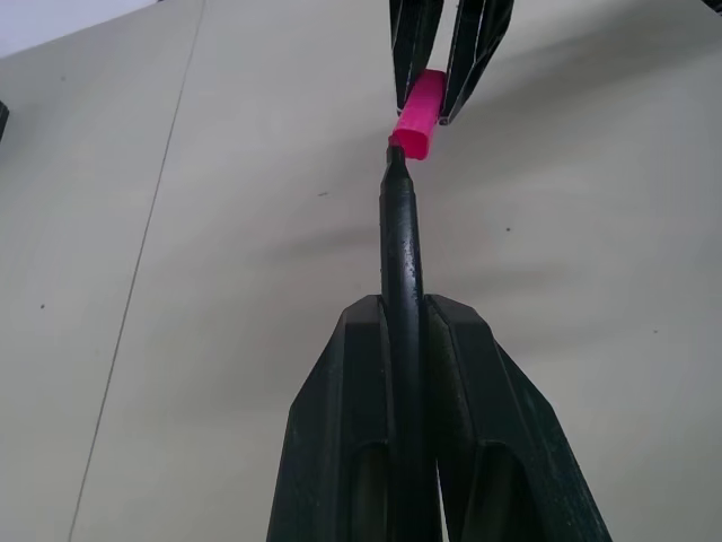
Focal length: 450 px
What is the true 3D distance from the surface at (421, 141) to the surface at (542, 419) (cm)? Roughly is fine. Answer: 8 cm.
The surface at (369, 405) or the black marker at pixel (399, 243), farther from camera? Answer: The black marker at pixel (399, 243).
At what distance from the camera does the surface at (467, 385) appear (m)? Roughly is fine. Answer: 0.06 m.
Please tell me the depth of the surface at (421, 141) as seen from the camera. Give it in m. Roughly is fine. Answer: 0.12 m.
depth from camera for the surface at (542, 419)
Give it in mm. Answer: 63 mm.
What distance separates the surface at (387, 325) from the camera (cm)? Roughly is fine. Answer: 9 cm.
